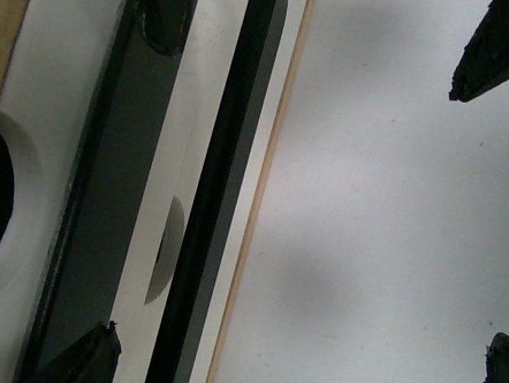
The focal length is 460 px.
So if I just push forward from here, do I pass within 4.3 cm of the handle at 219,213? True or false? True.
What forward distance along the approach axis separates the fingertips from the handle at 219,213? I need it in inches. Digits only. 0.9
